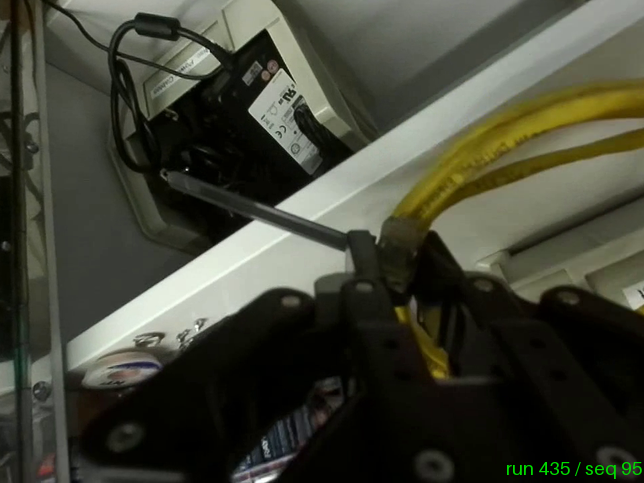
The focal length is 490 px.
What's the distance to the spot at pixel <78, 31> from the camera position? ~0.492 m
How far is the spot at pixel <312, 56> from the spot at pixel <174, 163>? ~0.178 m
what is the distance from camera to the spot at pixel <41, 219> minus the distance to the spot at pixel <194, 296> ~0.092 m
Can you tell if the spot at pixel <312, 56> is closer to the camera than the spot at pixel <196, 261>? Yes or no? No
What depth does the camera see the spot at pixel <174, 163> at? ~0.512 m
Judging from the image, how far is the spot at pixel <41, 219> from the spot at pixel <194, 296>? ~0.169 m
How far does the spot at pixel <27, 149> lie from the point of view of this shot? ~0.369 m
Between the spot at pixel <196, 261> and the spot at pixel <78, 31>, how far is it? ~0.367 m
